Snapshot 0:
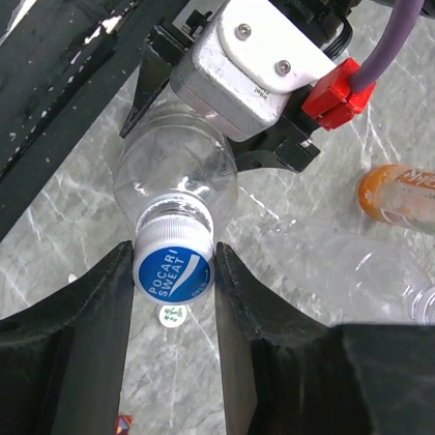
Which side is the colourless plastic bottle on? right
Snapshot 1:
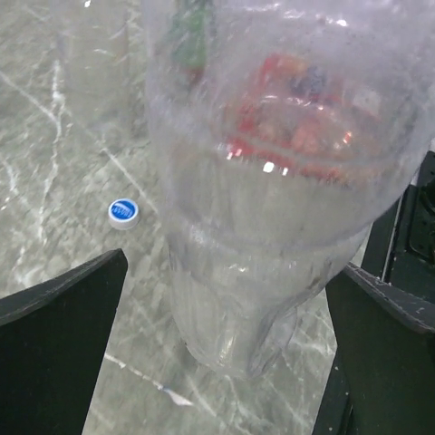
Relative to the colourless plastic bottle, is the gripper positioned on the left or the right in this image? right
